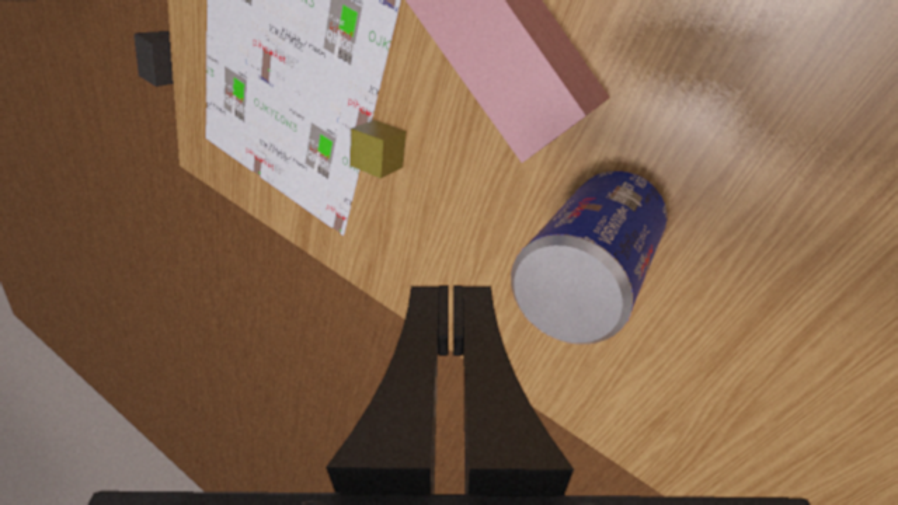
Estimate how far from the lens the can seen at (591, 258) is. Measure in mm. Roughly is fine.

234 mm

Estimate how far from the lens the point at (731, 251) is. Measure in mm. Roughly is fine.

316 mm

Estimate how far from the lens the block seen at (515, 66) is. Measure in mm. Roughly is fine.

277 mm

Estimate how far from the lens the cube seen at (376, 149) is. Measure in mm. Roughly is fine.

387 mm

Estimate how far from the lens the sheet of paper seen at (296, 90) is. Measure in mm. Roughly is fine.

449 mm

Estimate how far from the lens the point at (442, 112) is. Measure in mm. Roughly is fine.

381 mm

